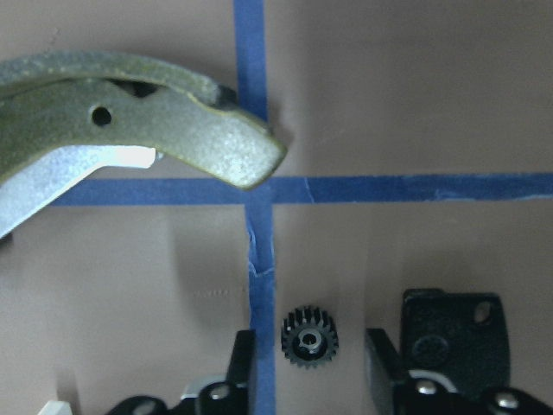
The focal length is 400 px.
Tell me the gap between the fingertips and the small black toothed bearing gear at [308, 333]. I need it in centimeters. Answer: 1.2
